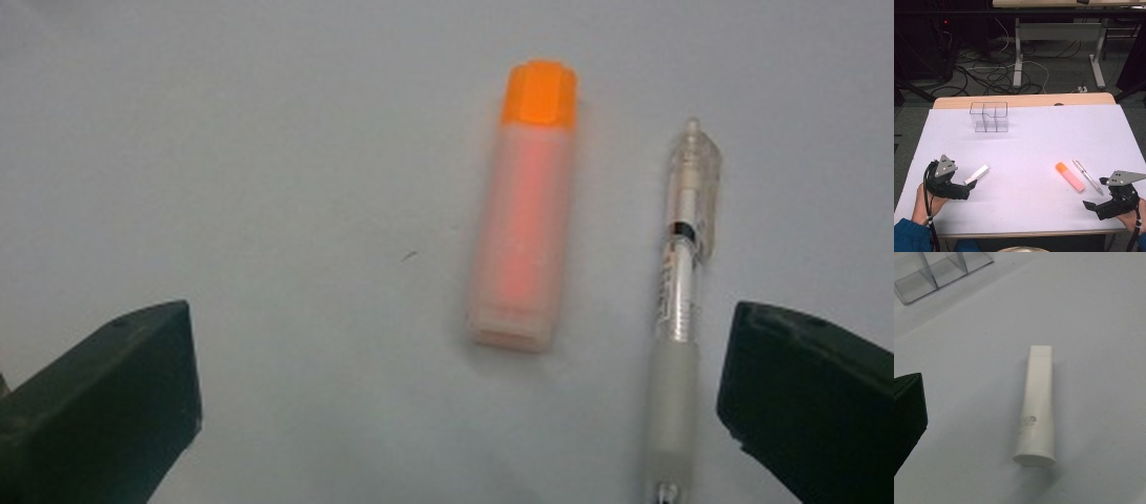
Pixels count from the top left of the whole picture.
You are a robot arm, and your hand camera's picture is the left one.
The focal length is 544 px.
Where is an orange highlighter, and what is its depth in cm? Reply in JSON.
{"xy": [526, 221], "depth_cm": 16.4}
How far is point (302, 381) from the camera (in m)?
0.157
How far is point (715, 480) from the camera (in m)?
0.135
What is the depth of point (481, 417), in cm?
14.7
